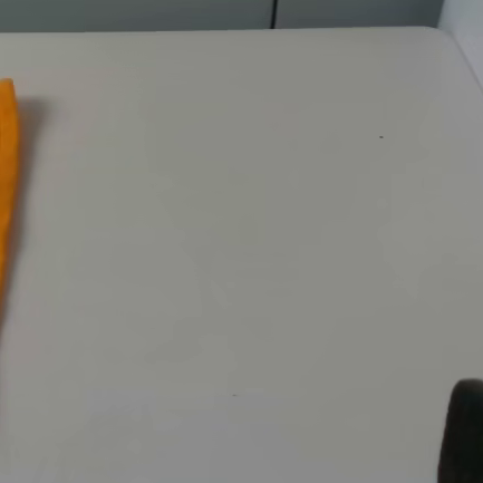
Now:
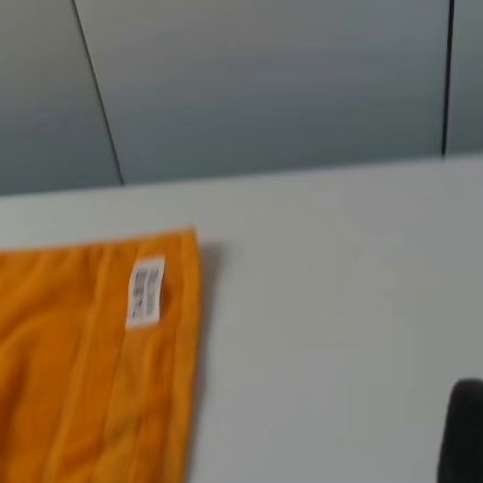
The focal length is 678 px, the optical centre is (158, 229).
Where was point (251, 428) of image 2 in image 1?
[66, 277]
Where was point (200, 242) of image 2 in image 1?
[18, 96]
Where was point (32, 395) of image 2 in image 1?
out of view
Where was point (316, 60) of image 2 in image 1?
out of view
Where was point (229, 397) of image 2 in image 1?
[44, 248]
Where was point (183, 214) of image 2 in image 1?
[0, 66]
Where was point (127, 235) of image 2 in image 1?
out of view
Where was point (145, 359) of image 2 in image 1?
out of view
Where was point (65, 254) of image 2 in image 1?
out of view
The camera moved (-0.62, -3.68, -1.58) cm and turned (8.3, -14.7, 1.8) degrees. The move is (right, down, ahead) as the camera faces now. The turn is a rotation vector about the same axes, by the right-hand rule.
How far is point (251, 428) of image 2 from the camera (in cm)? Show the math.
Match in image 1: (66, 277)
Lens distortion: small
Corrected for the turn = (66, 277) rotated by (-8.3, 14.7, -1.8) degrees = (244, 378)
Shift in y = 378 - 428 = -50 px
Pixels from centre = 378 - 229 = 149 px
Depth = (focal length × move down - pixels from centre × move ahead) / shift = (678 × (-3.68) - 149 × (-1.58)) / (-50) = (-2495.04 - (-235.42)) / (-50) = -2259.62 / (-50) = 45.2 cm
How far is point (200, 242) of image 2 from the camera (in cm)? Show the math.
Match in image 1: (18, 96)
Lens distortion: small
Corrected for the turn = (18, 96) rotated by (-8.3, 14.7, -1.8) degrees = (193, 200)
Shift in y = 200 - 242 = -42 px
Pixels from centre = 200 - 229 = -29 px
Depth = (focal length × move down - pixels from centre × move ahead) / shift = (678 × (-3.68) - (-29) × (-1.58)) / (-42) = (-2495.04 - 45.82) / (-42) = -2540.86 / (-42) = 60.5 cm
